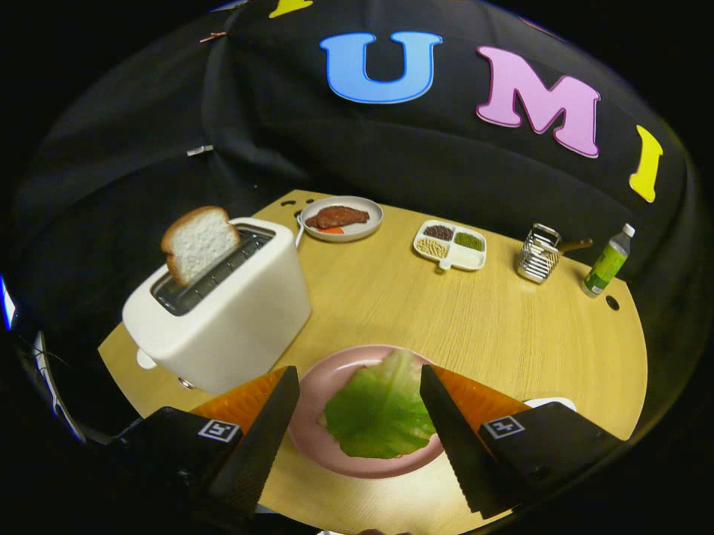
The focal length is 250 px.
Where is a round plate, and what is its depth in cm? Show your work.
Location: (358, 230)
Edges: (301, 219), (382, 219)
Size in the image = 382 − 301 = 81 px
Actual size ≈ 20.0 cm
Distance from the camera = focal length × actual size ÷ size in the image = 250 × 20.0 ÷ 81 = 61.7 cm
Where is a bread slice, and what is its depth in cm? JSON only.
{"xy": [201, 236], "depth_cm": 21.9}
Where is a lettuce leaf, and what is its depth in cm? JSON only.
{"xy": [374, 417], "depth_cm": 22.1}
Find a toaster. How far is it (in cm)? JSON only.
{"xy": [215, 328], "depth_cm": 18.2}
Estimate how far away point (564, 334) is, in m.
0.328
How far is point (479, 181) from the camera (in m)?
0.554
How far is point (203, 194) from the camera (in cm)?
72.0
